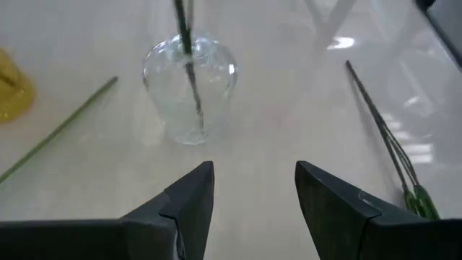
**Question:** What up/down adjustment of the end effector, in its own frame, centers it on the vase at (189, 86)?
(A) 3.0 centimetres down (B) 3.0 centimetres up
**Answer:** B

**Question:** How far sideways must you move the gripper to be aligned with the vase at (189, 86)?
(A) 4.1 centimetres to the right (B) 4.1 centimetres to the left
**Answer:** B

